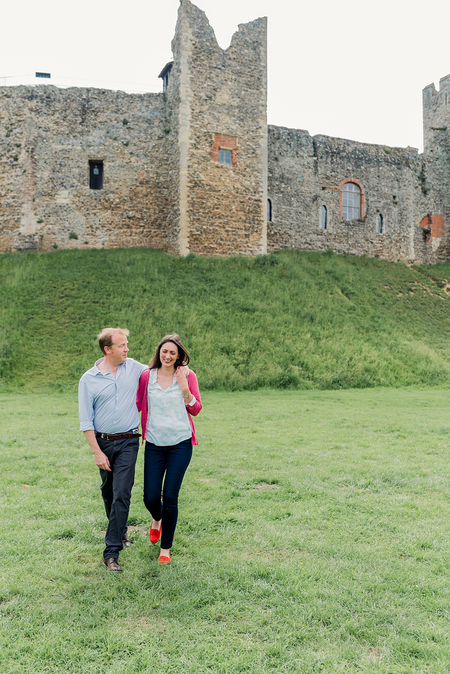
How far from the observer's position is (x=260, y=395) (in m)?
12.8

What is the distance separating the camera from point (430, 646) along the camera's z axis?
2.85 metres

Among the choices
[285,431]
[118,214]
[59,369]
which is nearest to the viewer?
[285,431]

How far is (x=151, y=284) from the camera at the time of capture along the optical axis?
57.5 ft

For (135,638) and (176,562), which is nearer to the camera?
(135,638)

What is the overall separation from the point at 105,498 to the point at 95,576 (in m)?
0.62

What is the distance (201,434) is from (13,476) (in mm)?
3265

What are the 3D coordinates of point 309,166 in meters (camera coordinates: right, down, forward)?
(4.22, -8.52, 25.05)

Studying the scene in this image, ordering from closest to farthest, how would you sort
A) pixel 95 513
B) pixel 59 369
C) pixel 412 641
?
1. pixel 412 641
2. pixel 95 513
3. pixel 59 369

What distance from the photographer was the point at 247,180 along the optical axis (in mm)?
21047

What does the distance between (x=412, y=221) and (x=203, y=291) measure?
16.0 m

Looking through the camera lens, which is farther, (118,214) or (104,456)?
(118,214)

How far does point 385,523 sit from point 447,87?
104ft

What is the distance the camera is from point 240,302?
674 inches

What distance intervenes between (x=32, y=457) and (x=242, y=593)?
4452mm

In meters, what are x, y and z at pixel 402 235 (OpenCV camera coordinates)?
(9.68, -5.55, 27.38)

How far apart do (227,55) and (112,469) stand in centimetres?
2076

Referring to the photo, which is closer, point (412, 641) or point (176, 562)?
point (412, 641)

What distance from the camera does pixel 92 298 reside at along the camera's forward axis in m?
16.3

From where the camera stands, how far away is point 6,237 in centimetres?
2064

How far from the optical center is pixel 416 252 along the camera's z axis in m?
28.0

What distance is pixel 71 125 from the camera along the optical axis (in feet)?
69.6

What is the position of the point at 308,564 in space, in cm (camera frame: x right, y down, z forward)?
(64, 174, 383)
